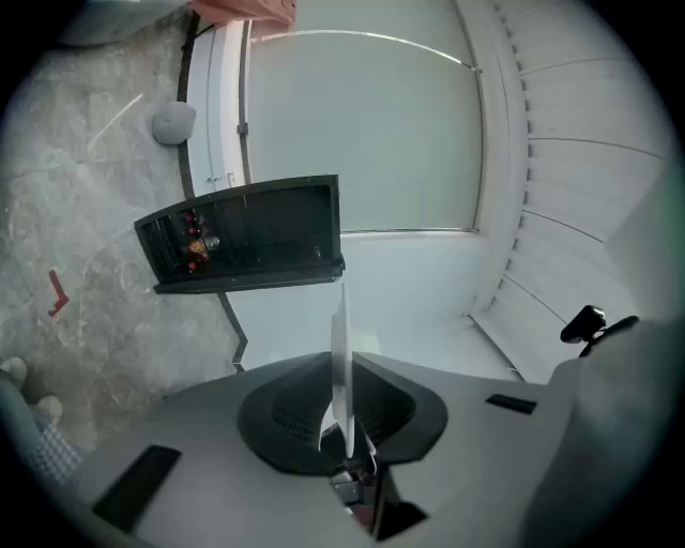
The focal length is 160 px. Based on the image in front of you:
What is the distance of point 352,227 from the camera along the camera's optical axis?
130.2cm

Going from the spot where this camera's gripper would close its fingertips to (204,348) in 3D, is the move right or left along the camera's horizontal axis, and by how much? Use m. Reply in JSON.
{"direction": "left", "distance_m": 1.114}

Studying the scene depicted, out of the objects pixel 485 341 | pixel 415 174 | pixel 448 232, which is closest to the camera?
pixel 415 174

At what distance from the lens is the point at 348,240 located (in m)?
1.149

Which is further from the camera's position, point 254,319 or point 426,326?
point 426,326

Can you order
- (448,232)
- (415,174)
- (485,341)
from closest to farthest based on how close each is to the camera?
(415,174) < (448,232) < (485,341)

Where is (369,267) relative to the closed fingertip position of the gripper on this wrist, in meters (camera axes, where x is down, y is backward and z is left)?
(-0.110, -1.192, -0.222)

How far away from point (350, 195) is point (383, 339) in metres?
1.445

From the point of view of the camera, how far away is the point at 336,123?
85.3cm

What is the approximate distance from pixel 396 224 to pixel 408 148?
24.33 inches

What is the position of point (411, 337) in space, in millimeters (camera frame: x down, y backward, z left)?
(717, -1660, -784)

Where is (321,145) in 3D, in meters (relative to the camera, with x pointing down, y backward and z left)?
(-0.884, -0.929, 0.137)

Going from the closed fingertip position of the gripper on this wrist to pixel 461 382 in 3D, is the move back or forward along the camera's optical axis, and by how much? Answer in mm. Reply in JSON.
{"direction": "back", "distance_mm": 58}

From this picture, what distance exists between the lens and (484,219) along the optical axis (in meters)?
1.318

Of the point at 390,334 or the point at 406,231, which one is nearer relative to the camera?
the point at 406,231

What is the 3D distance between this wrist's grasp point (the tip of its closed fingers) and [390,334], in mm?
1775

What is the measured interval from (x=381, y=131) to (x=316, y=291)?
1.325 m

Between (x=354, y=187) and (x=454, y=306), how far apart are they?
184.0 centimetres

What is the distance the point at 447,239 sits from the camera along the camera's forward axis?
4.062 ft

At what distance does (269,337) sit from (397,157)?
203.8 centimetres

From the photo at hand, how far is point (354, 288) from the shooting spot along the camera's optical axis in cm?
140.9

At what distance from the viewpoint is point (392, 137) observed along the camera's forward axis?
929 mm

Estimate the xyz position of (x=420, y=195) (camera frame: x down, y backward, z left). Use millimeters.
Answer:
(-659, -1194, -655)

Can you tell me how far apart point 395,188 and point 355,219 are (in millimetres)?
403

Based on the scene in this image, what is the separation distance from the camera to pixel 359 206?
120.3 cm

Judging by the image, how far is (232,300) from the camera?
1.284 m

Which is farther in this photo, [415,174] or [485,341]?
[485,341]
